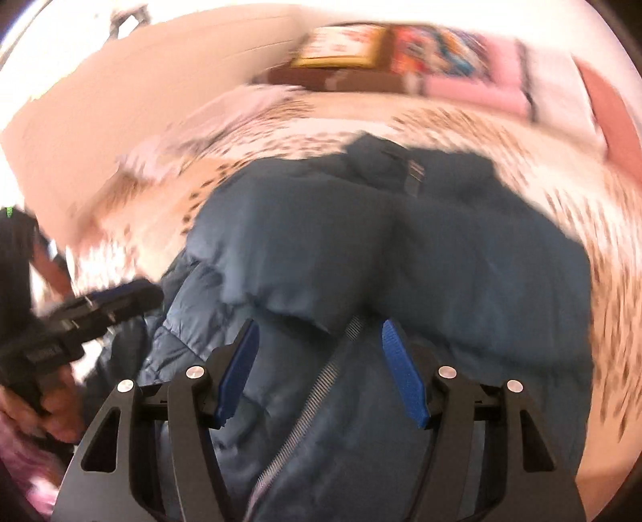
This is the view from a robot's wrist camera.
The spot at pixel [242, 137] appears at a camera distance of 62.8 centimeters.
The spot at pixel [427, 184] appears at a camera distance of 32.0 centimeters.
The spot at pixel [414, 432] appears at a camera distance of 14.6 centimeters.
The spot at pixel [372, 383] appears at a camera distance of 18.0 centimeters.
